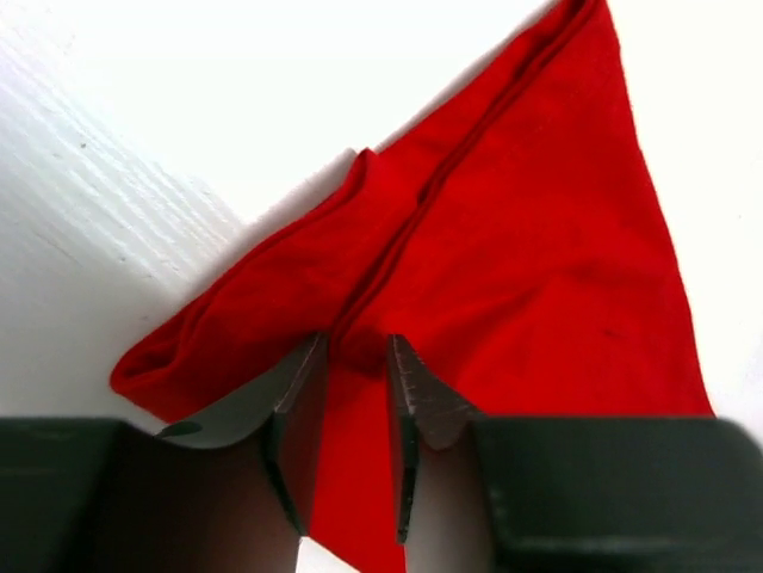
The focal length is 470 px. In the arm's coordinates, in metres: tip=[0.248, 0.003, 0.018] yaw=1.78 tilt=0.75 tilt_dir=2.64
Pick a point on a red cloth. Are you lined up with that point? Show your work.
Red cloth: pixel (502, 239)
Where the gripper would land if it went straight down: (351, 340)
Gap right in the picture ≈ 0.061 m
Gap up in the picture ≈ 0.027 m
Picture right, in the arm's axes = (cos(yaw), sin(yaw)) = (cos(1.78), sin(1.78)) = (-0.208, 0.978)
Picture up, in the arm's axes = (-sin(yaw), cos(yaw)) = (-0.978, -0.208)
Move = gap right × picture right + gap up × picture up = 0.061 × (-0.208, 0.978) + 0.027 × (-0.978, -0.208) = (-0.039, 0.054) m
New position = tip + move = (0.248, 0.003) + (-0.039, 0.054) = (0.209, 0.057) m
Distance to move = √((-0.039)² + 0.054²) = 0.067 m
Lined up (within 0.02 m)? 0.067 ≥ 0.02, so no
